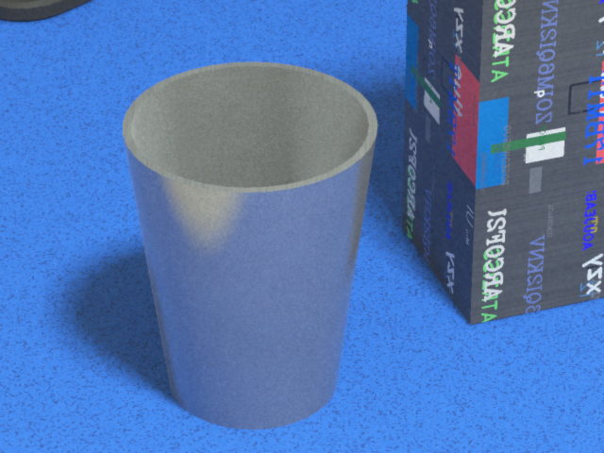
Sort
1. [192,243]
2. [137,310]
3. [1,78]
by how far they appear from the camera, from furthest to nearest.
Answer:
[1,78] > [137,310] > [192,243]

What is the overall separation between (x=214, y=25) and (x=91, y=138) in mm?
109

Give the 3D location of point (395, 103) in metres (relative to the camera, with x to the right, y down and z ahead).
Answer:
(0.040, -0.052, 1.123)

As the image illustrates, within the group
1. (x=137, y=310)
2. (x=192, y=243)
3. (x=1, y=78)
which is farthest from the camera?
(x=1, y=78)

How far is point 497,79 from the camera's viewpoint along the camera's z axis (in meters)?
0.930

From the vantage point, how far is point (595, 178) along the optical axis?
3.175 feet

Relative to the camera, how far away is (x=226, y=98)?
93.7 cm

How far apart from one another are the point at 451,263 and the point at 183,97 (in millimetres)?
130

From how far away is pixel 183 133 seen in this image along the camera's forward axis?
3.066ft

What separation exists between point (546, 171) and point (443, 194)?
46 millimetres

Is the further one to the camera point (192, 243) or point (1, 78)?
point (1, 78)

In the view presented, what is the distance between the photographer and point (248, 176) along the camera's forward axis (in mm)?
951

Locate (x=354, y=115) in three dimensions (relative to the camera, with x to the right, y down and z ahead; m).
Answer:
(0.018, -0.038, 0.916)

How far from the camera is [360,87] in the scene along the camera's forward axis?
1134 millimetres

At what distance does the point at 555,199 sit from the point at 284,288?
12.7 centimetres

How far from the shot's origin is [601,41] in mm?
936

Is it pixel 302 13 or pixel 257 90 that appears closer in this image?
pixel 257 90

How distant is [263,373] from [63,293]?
0.395 ft

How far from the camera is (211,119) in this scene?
0.939 meters

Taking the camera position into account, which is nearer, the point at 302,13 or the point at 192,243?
the point at 192,243

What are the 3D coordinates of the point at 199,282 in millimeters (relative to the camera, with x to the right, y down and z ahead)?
(-35, 19, 893)

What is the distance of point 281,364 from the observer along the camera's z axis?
2.999ft
